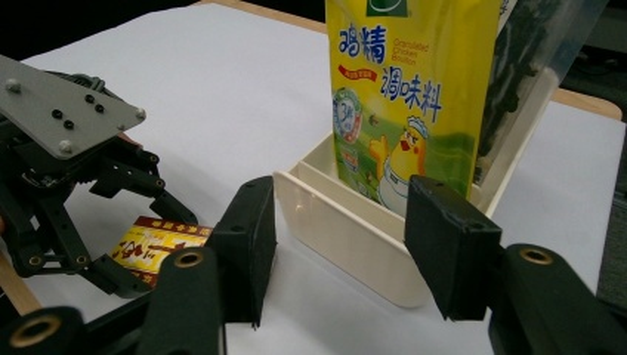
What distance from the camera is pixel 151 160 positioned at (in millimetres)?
263

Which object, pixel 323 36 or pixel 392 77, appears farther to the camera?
pixel 323 36

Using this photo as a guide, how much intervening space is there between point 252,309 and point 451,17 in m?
0.139

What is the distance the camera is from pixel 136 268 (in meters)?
0.234

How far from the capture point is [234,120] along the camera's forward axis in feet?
1.293

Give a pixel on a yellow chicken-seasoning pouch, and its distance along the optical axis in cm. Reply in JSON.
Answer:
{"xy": [400, 95], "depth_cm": 19.1}

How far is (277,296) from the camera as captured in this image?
24.5cm

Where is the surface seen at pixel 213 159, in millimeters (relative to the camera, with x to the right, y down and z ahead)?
(-108, -20, 350)

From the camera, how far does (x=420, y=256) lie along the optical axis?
8.9 centimetres

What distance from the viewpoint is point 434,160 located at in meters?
0.174

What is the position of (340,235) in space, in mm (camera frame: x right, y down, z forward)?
(18, 38, 208)

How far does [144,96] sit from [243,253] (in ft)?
1.452

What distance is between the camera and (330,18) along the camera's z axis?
22.5cm

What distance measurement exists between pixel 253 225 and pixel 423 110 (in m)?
0.133

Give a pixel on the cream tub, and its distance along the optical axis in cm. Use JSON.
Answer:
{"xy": [348, 237], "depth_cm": 20.2}

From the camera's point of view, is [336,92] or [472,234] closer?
[472,234]

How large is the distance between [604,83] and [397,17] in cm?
204.7

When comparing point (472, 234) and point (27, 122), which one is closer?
point (472, 234)

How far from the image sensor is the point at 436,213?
0.080 meters
